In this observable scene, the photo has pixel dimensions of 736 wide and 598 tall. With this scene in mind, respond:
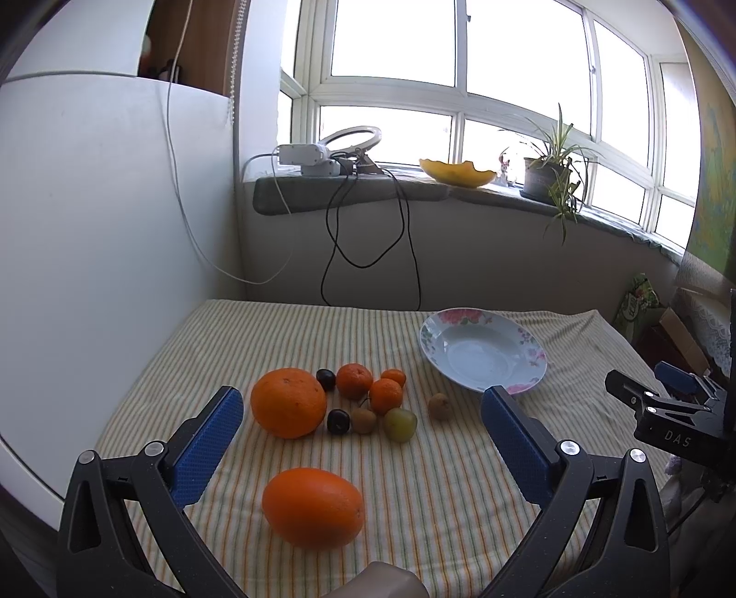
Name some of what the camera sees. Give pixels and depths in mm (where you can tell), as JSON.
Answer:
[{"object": "green grape", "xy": [400, 424], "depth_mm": 246}, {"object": "small brown fruit", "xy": [439, 406], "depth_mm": 271}, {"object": "empty floral plate", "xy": [483, 351], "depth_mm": 370}, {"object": "white board", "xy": [101, 258]}, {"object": "oval orange", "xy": [313, 506], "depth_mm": 140}]

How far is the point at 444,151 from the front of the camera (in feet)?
3.93

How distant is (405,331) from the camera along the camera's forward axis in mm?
416

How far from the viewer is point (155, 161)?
0.28 meters

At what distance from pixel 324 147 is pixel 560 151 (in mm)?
620

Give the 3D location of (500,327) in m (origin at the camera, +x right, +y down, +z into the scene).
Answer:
(0.209, 0.033, 0.391)

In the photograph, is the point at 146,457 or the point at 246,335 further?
the point at 246,335

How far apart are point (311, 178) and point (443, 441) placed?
21.07 inches

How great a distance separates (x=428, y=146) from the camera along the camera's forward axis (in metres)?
1.19

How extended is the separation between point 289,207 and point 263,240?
0.328 feet

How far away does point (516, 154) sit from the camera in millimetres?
1123

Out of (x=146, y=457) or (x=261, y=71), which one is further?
(x=261, y=71)

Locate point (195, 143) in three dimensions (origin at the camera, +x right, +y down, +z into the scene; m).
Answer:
(-0.285, -0.276, 0.362)

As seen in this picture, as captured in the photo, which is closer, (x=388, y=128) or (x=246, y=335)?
(x=246, y=335)

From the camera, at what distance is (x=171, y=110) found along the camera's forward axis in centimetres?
27.1

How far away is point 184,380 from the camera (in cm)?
29.7

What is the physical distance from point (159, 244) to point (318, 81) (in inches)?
45.10

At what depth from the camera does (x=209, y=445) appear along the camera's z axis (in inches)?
2.93
